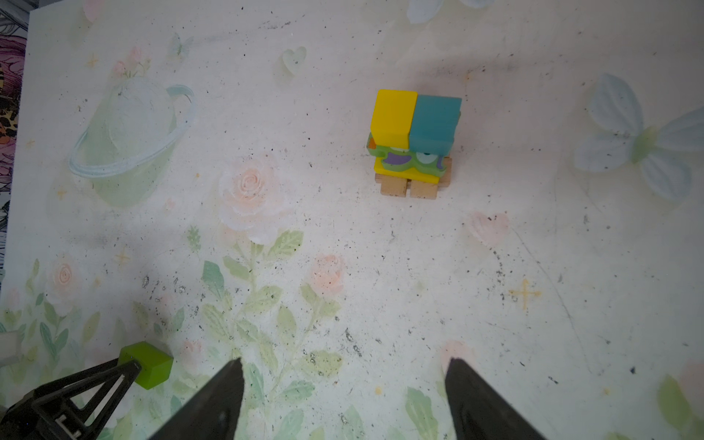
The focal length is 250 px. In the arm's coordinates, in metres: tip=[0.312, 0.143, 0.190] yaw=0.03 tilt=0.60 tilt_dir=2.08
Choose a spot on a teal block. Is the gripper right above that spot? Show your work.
Teal block: pixel (436, 115)
Spot straight below the gripper: (392, 291)
Gap right in the picture: about 0.042 m
Gap up in the picture: about 0.133 m
Picture right, in the arm's axes = (cos(yaw), sin(yaw)) = (cos(0.03), sin(0.03)) = (1.000, 0.030)
Picture up, in the arm's axes = (-sin(yaw), cos(yaw)) = (-0.030, 1.000)
Move = gap right * picture right + gap up * picture up = 0.042 * (1.000, 0.030) + 0.133 * (-0.030, 1.000) = (0.038, 0.134) m
New position = tip + move = (0.312, 0.143) + (0.038, 0.134) = (0.350, 0.277) m
Length of the move = sqrt(0.038^2 + 0.134^2) = 0.139 m
Lined up (within 0.02 m)? 0.139 >= 0.02, so no
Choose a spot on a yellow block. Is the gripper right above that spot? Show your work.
Yellow block: pixel (392, 118)
Spot straight below the gripper: (392, 291)
Gap right in the picture: about 0.011 m
Gap up in the picture: about 0.135 m
Picture right, in the arm's axes = (cos(yaw), sin(yaw)) = (cos(0.03), sin(0.03)) = (1.000, 0.030)
Picture up, in the arm's axes = (-sin(yaw), cos(yaw)) = (-0.030, 1.000)
Move = gap right * picture right + gap up * picture up = 0.011 * (1.000, 0.030) + 0.135 * (-0.030, 1.000) = (0.007, 0.135) m
New position = tip + move = (0.312, 0.143) + (0.007, 0.135) = (0.319, 0.278) m
Length of the move = sqrt(0.007^2 + 0.135^2) = 0.135 m
Lined up (within 0.02 m)? 0.135 >= 0.02, so no
